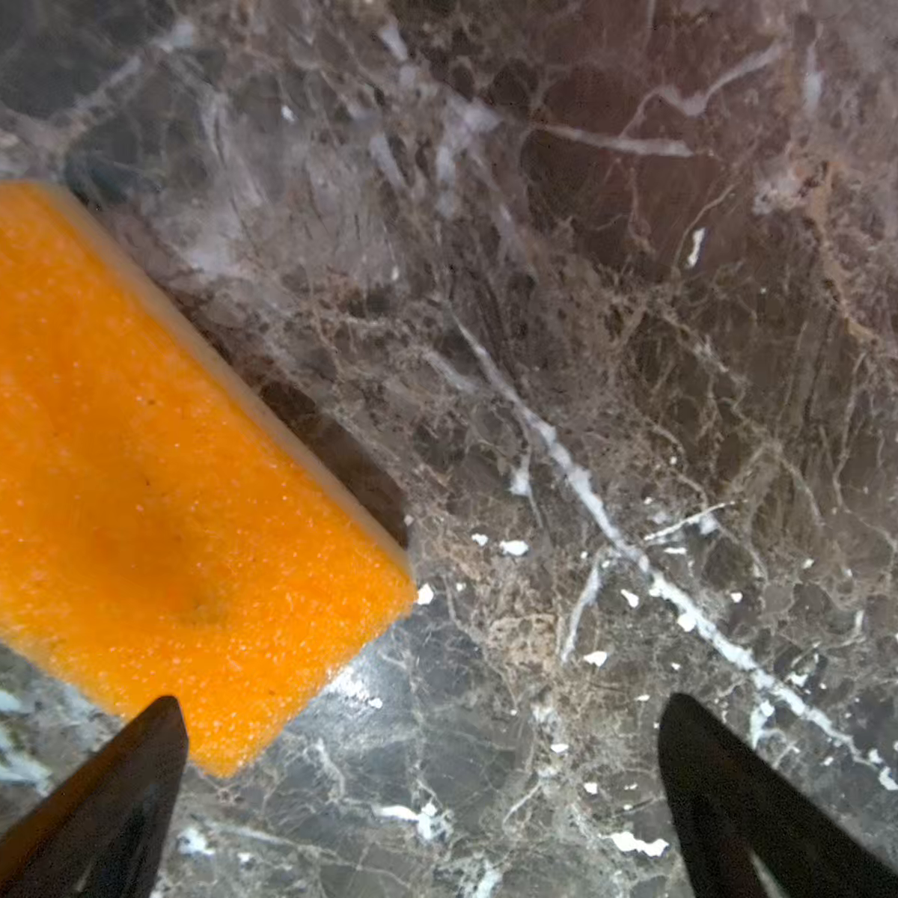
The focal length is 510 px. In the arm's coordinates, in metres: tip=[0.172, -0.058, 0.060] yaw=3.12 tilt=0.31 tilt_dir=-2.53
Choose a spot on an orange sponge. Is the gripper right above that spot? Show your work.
Orange sponge: at (14, 432)
Spot straight below the gripper: (376, 613)
Error right in the picture ~ -0.069 m
Error up in the picture ~ 0.049 m
Picture right, in the arm's axes = (cos(yaw), sin(yaw)) = (cos(3.12), sin(3.12)) = (-1.000, 0.022)
Picture up, in the arm's axes = (-sin(yaw), cos(yaw)) = (-0.022, -1.000)
Move = error right * picture right + error up * picture up = -0.069 * (-1.000, 0.022) + 0.049 * (-0.022, -1.000) = (0.068, -0.051) m
Goal = tip + move = (0.172, -0.058) + (0.068, -0.051) = (0.240, -0.109) m
Length of the move = sqrt(0.068**2 + (-0.051)**2) = 0.085 m
Lined up (within 0.02 m)? 0.085 >= 0.02, so no
